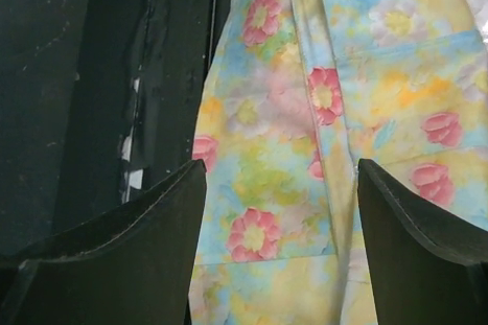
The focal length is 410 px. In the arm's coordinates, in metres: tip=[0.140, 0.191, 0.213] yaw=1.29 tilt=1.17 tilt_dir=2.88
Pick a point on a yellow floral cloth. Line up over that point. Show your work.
Yellow floral cloth: at (351, 59)
Spot straight below the gripper: (301, 211)
Error right in the image ~ 0.044 m
Error up in the image ~ 0.119 m
Image right, in the arm's axes = (cos(yaw), sin(yaw)) = (cos(1.29), sin(1.29)) = (0.277, 0.961)
Image up, in the arm's axes = (-sin(yaw), cos(yaw)) = (-0.961, 0.277)
Move = error right * image right + error up * image up = 0.044 * (0.277, 0.961) + 0.119 * (-0.961, 0.277) = (-0.102, 0.075) m
New position = tip + move = (0.140, 0.191) + (-0.102, 0.075) = (0.038, 0.266) m
Length of the move = sqrt((-0.102)**2 + 0.075**2) = 0.127 m
Lined up before moving (within 0.02 m)? 0.127 >= 0.02, so no
